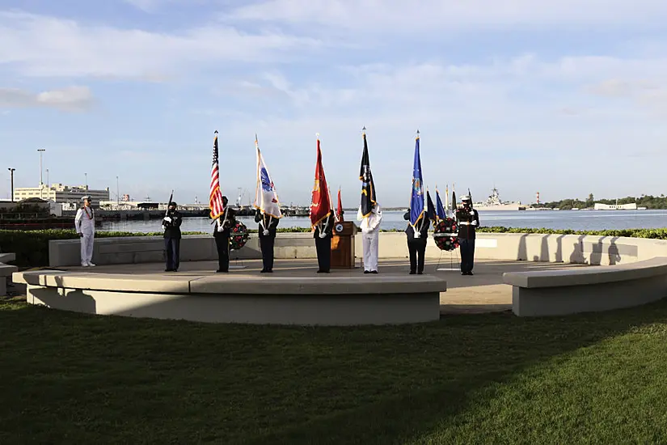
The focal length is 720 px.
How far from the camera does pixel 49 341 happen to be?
327 inches

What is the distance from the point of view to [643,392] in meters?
5.99

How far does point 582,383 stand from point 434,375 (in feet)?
4.28

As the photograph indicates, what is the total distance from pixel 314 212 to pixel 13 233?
373 inches

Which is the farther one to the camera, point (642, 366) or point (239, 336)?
point (239, 336)

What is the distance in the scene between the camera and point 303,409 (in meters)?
5.71

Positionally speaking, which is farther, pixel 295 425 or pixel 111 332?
pixel 111 332

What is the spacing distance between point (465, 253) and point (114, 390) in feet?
34.3

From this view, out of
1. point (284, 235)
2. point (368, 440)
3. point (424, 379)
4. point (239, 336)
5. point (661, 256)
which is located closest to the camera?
point (368, 440)

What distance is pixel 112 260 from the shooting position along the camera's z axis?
19109mm

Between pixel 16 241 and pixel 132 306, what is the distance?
11.3m

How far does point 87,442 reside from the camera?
501 cm

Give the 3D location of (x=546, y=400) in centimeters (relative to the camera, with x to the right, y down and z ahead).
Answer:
(173, 144, 583)

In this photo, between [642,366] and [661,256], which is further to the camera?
[661,256]

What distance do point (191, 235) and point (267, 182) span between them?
19.2 feet

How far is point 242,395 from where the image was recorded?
6.12 metres

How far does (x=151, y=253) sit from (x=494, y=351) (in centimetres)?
1375

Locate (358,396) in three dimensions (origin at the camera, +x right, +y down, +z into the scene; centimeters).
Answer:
(21, 147, 606)

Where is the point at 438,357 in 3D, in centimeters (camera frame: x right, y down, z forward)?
(109, 139, 742)

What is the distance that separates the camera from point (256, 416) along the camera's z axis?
5.56m

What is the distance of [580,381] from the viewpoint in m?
6.35

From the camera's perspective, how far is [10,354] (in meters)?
7.55

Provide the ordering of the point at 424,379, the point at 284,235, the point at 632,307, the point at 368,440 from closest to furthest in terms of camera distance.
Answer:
1. the point at 368,440
2. the point at 424,379
3. the point at 632,307
4. the point at 284,235
